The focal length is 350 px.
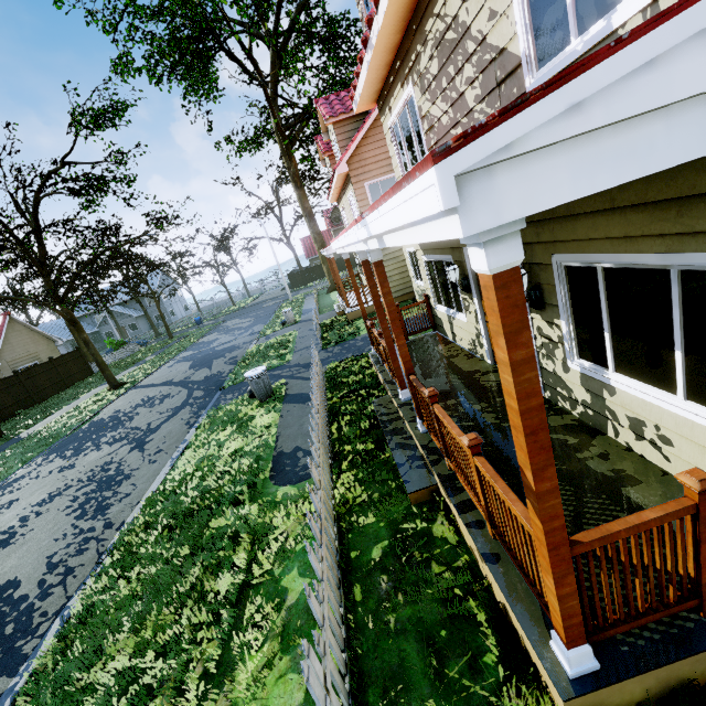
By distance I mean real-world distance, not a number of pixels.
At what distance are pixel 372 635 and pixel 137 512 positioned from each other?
5.75 meters

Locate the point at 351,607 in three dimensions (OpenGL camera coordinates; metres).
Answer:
(-0.02, -2.54, -3.52)

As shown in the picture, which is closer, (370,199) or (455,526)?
(455,526)

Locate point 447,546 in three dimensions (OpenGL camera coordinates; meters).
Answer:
(1.01, -2.07, -3.78)

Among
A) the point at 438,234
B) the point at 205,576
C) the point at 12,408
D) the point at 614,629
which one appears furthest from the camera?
the point at 12,408

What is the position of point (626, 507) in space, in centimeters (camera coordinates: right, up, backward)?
(244, -138, -315)

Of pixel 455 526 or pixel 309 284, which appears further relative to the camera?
pixel 309 284

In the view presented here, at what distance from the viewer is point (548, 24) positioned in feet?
10.1

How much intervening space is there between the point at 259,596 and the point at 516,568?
9.37ft

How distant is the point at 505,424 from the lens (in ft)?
15.9

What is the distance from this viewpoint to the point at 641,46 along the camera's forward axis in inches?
48.0

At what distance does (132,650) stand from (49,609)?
93.7 inches

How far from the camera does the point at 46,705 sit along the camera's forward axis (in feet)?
12.3

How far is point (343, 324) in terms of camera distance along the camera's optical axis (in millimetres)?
16500

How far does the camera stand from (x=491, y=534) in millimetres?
3281

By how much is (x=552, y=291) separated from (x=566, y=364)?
95cm

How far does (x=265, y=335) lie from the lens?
2144 cm

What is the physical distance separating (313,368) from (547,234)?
5.86 meters

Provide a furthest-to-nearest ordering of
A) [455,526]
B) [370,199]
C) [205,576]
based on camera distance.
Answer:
[370,199], [205,576], [455,526]

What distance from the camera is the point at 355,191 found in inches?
600

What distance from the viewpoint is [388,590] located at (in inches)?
140

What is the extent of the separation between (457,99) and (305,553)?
20.6 ft

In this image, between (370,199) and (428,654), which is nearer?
(428,654)
